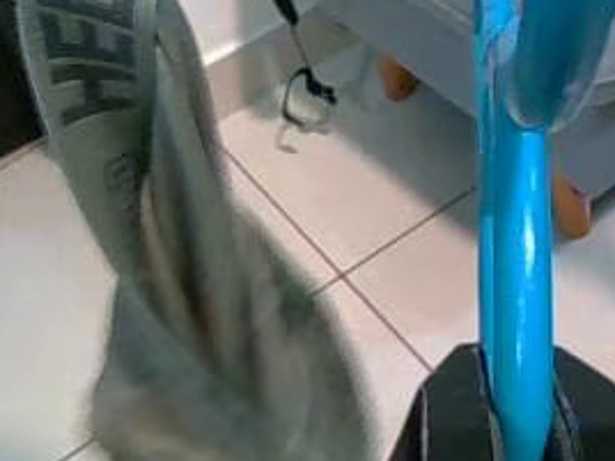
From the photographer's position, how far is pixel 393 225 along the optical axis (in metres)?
1.108

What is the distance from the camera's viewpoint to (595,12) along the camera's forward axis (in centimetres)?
6.7

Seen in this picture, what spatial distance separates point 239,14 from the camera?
1248 millimetres

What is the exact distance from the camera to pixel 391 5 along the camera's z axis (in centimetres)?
92.0

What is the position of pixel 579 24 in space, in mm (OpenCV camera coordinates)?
(20, -15, 68)

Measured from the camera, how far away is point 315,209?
1.151 meters

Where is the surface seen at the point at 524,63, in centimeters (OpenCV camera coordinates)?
(1.7, -1.3, 7.3)

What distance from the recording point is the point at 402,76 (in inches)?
48.09

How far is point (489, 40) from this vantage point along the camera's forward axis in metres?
0.120

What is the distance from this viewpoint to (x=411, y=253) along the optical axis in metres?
1.074

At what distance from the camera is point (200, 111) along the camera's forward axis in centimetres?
20.8
